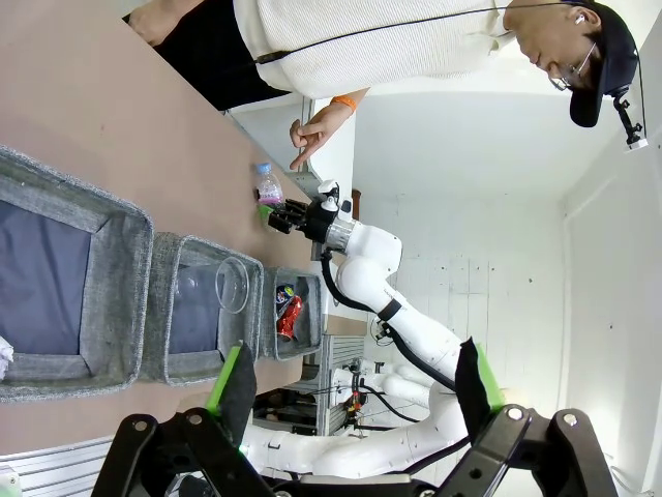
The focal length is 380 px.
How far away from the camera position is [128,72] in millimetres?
458

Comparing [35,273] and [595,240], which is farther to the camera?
[595,240]

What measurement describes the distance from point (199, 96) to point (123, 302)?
0.414 metres

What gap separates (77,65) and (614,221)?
3000mm

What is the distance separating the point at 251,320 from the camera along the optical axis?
2.419 feet

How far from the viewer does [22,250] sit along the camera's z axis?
1.033 ft

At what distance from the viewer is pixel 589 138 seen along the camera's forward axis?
217.6 cm

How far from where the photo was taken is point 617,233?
216.7 cm

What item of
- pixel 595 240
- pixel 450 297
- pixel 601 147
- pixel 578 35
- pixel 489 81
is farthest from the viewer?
pixel 450 297

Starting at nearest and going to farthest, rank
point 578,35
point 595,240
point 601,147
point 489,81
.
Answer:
point 578,35 → point 489,81 → point 601,147 → point 595,240

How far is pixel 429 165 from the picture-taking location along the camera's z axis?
3.042m

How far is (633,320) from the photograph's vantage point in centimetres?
186.9

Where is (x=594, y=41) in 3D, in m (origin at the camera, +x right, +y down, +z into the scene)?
(0.456, -0.372, 0.471)

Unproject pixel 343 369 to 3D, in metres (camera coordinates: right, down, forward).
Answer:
(0.053, 0.692, 2.180)

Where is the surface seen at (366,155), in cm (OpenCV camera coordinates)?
(26.2, -80.7, 304.0)

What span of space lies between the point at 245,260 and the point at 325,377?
55.62 inches

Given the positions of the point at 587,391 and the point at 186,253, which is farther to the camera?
the point at 587,391

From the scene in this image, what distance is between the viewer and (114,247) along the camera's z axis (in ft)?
1.451

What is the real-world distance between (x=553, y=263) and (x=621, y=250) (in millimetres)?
1120

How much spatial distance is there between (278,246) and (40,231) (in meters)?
0.691

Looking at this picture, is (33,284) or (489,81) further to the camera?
(489,81)

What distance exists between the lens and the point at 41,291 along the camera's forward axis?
0.343m

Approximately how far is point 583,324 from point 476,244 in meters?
1.291
